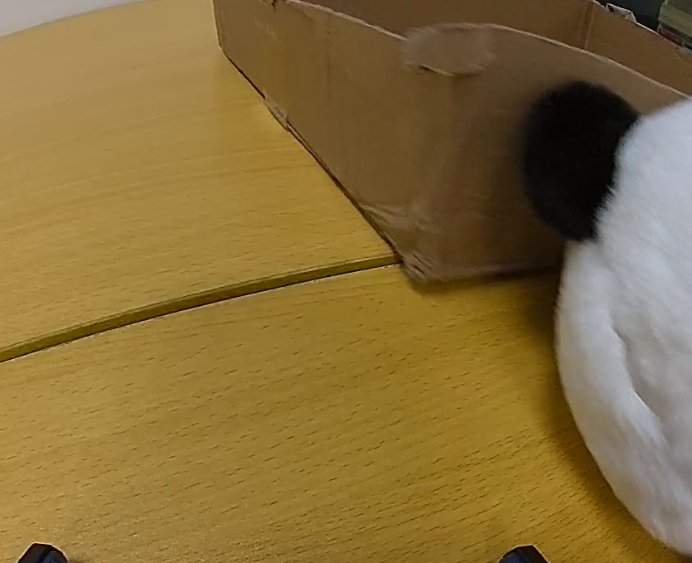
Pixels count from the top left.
- How far back from the lens is the point at 493,545? Answer in a sentence.
- Its depth is about 11.7 centimeters.
- What's the spatial distance between the point at 419,2 and the point at 277,358? Tell me briefly.
- Around 30.7 centimeters.
- How much further away from here is the point at 384,122 than the point at 185,486? Answer in a sentence.
- The point at 384,122 sits 4.3 centimeters further back.
- In this picture, how far from the camera is the point at 419,2? Tell me briefly.
- About 33.9 centimeters.
- How far back from the lens is the point at 437,162? Answer in a sentence.
- It's about 14.9 centimeters away.
